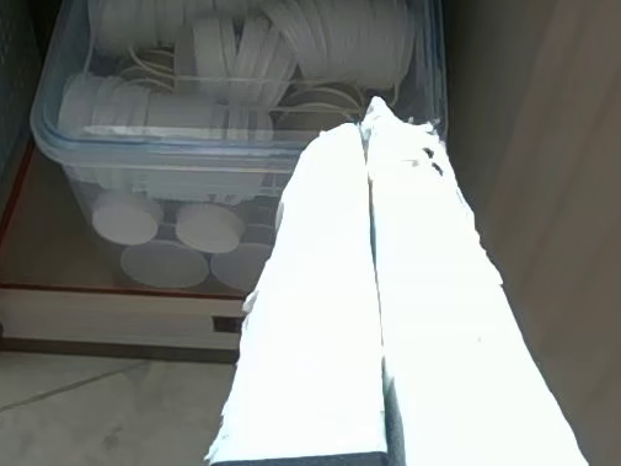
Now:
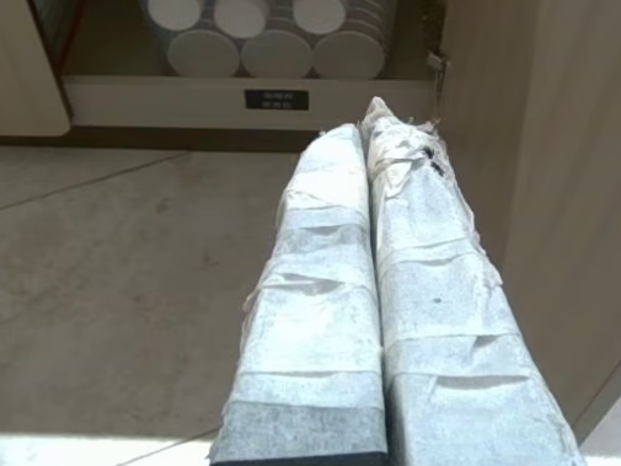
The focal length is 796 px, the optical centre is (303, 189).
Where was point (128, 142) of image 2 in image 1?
[73, 344]
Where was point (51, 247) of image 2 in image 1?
out of view
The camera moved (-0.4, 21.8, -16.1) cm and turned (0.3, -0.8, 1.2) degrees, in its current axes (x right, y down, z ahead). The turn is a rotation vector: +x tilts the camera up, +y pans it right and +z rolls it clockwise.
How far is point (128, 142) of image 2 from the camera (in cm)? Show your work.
Same point in image 1: (73, 344)
Lens distortion: small
Corrected for the turn = (73, 344) rotated by (-0.3, 0.8, -1.2) degrees = (88, 352)
Shift in y = 352 - 142 = 210 px
Pixels from centre = 352 - 189 = 163 px
Depth = (focal length * move down - pixels from centre * move ahead) / shift = (796 * 21.8 - 163 * (-16.1)) / 210 = (17352.8 - (-2624.3)) / 210 = 19977.1 / 210 = 95.1 cm
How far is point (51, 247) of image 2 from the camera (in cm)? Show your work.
Same point in image 1: out of view, so can't triangulate
Depth ≈ 85.8 cm
